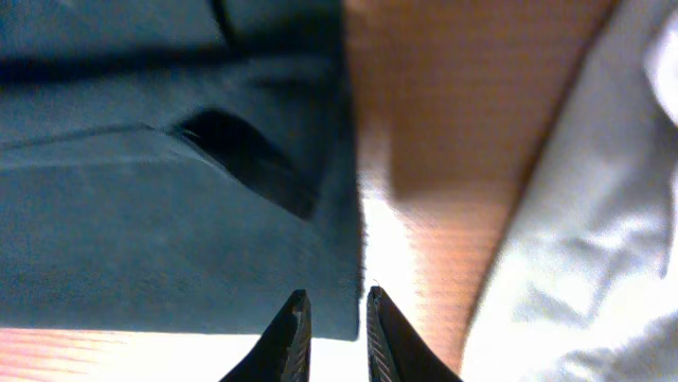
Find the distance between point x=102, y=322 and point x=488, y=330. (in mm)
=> Approx. 164 millimetres.
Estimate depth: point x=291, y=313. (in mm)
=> Approx. 77 millimetres.
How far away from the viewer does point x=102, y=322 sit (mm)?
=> Approx. 154 millimetres.
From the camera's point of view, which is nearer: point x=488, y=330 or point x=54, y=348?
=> Point x=488, y=330.
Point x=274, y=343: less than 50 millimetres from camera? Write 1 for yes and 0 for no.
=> 0
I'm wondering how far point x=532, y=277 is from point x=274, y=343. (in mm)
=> Approx. 90 millimetres.
